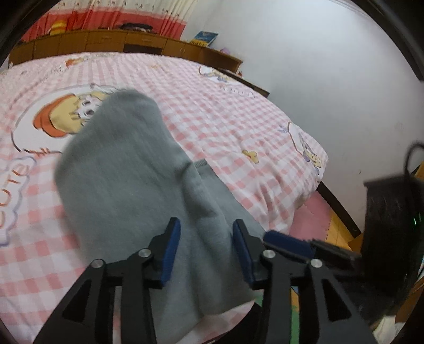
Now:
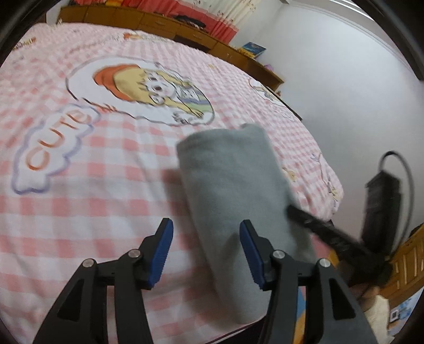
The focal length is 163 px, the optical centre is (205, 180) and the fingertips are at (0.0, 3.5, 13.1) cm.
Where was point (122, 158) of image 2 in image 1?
[51, 200]
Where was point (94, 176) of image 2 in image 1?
[34, 223]
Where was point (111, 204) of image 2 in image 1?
[51, 244]
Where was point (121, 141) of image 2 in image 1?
[50, 183]
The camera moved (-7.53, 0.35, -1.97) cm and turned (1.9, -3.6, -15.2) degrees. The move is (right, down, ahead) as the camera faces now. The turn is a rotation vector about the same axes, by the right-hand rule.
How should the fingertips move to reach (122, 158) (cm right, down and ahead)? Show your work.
Match in image 1: (51, 200)
Lens distortion: too large to triangulate
Depth by eye: about 14.1 cm
Right of the camera: about -8.0 cm
Down from the camera: about -2.2 cm
From the fingertips = (right, down, depth) - fingertips = (-8.0, -2.2, 14.1) - (0.0, 3.5, 13.1) = (-8.0, -5.7, 1.0) cm
Would the fingertips close on that exact spot? no
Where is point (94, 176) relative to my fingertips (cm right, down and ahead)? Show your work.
Match in image 1: (34, 223)
Lens distortion: too large to triangulate
Depth by eye: about 11.7 cm
Right of the camera: about -9.6 cm
Down from the camera: about -0.4 cm
From the fingertips = (right, down, depth) - fingertips = (-9.6, -0.4, 11.7) - (0.0, 3.5, 13.1) = (-9.6, -3.9, -1.4) cm
Would the fingertips close on that exact spot? no
